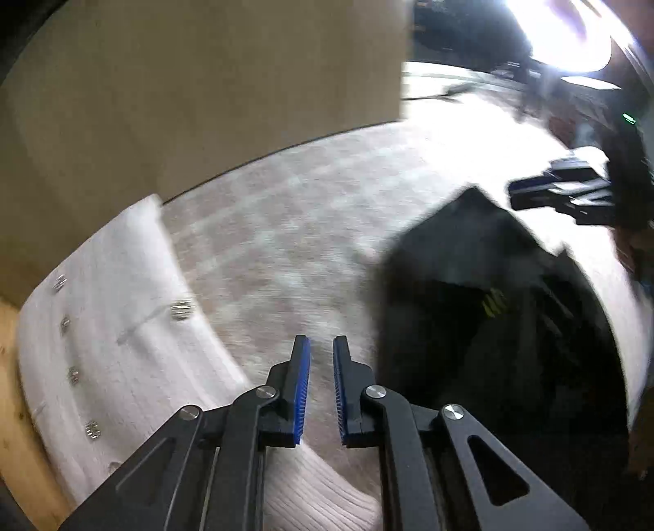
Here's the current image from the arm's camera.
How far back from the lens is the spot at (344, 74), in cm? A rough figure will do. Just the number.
24
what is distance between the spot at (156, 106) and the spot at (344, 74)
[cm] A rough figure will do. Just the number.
22
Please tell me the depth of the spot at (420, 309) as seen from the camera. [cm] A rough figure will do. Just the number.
18
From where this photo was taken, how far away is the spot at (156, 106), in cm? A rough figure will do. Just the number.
17
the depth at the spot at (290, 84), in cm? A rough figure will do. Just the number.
23
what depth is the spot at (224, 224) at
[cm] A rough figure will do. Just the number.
20
